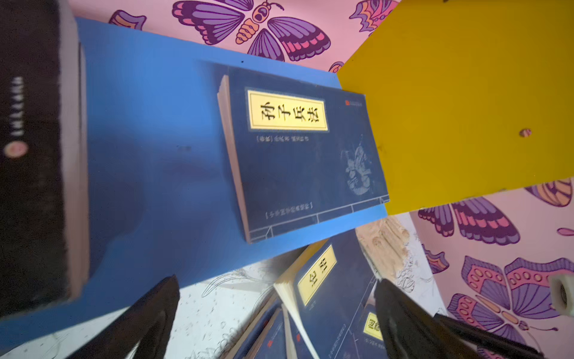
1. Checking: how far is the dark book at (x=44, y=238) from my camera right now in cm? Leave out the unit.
8.0
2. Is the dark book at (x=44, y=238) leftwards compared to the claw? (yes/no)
Yes
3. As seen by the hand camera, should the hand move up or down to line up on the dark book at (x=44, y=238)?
up
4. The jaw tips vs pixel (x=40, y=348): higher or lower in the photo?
Higher
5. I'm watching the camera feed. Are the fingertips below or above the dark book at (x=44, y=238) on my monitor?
Below
